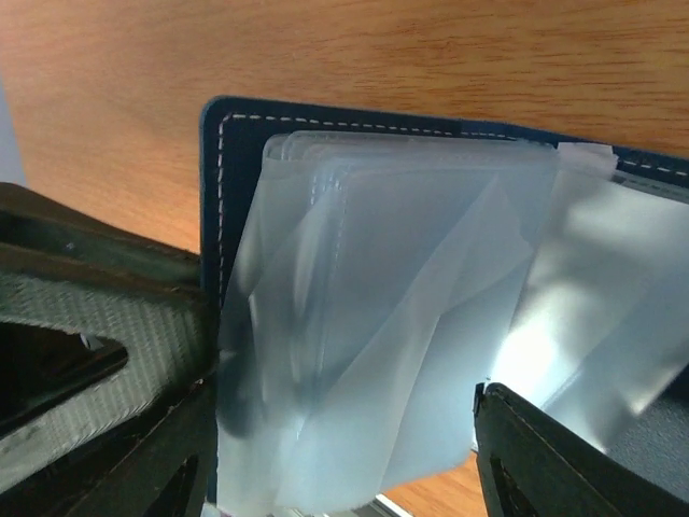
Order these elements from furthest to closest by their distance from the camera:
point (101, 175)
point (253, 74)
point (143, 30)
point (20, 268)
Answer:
point (101, 175)
point (143, 30)
point (253, 74)
point (20, 268)

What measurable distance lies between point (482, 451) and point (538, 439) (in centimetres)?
3.1

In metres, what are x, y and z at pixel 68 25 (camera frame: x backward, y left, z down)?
(-0.273, 0.178, -0.150)

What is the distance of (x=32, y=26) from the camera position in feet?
1.036

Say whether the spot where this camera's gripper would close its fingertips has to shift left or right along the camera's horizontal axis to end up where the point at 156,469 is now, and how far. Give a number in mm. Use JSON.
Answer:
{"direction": "left", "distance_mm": 33}

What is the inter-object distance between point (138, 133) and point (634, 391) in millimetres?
260

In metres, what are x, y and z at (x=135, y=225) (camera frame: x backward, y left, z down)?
(-0.284, 0.139, -0.020)

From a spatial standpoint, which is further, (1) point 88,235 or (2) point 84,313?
(1) point 88,235

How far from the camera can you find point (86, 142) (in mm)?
303

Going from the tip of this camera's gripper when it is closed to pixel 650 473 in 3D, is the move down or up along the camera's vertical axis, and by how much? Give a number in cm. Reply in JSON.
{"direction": "down", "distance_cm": 2.0}

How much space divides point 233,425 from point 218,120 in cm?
6.5

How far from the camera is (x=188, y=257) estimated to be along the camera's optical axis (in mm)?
95

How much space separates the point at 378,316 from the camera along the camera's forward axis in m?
0.085

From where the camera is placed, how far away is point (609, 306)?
0.098 meters

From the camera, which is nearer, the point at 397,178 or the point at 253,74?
the point at 397,178

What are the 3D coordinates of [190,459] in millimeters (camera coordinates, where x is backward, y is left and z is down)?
(-86, 31, 42)

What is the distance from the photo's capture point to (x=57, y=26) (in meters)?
0.286

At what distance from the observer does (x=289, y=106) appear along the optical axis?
7.9 cm

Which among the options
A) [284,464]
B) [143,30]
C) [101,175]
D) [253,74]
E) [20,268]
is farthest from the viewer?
[101,175]

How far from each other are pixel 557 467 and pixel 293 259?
0.054 m

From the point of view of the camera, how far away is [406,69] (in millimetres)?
122

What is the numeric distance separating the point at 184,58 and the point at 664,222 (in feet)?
0.644

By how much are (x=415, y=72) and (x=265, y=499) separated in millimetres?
119

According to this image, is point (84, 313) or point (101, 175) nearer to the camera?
point (84, 313)

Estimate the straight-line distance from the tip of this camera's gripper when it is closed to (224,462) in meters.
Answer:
0.031

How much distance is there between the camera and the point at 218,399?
0.302ft

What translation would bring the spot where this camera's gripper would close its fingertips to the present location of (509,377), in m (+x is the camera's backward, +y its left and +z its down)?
(-0.022, -0.046, 0.000)
